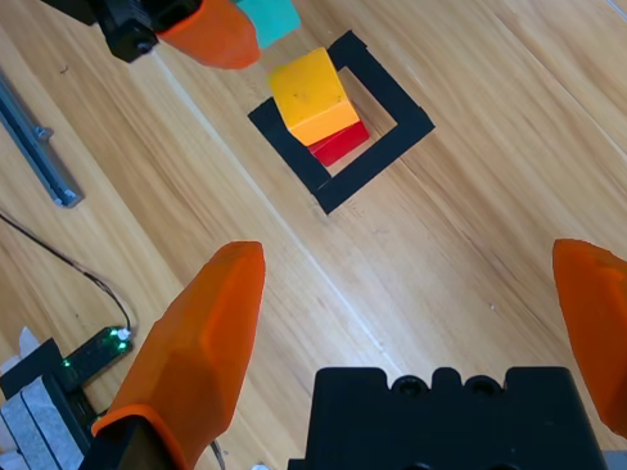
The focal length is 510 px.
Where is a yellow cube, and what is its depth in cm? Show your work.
Pixel: (316, 109)
Endpoints: (293, 61), (329, 136)
Span in pixels = √((329 − 293)² + (136 − 61)²) = 83 px
Real span ≈ 5.0 cm
Depth = focal length × real span ÷ span in pixels = 510 × 5.0 ÷ 83 = 30.7 cm
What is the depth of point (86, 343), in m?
0.371
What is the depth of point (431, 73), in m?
0.373
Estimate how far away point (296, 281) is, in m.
0.369
